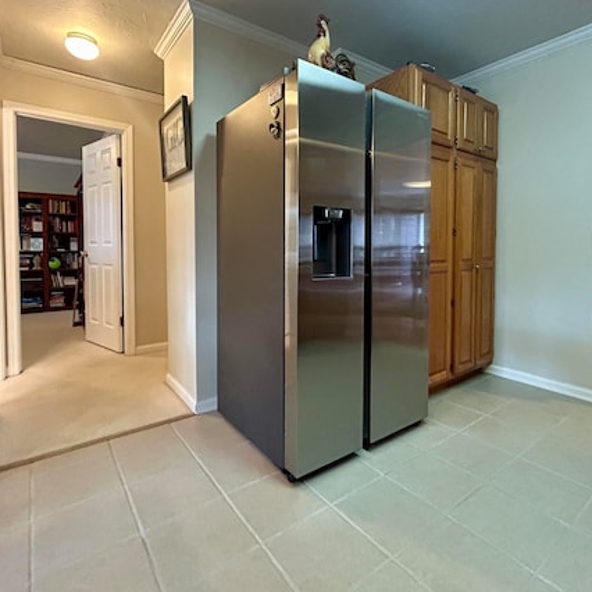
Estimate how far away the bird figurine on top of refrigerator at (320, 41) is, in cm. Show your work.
Edge pixels: (318, 15), (325, 68)
Physical size ≈ 28.3 cm
Apparent size = √((325 − 318)² + (68 − 15)²) = 53 px
Focal length ≈ 370 px
Distance from the camera = focal length × physical size ÷ apparent size = 370 × 28.3 ÷ 53 = 197.6 cm
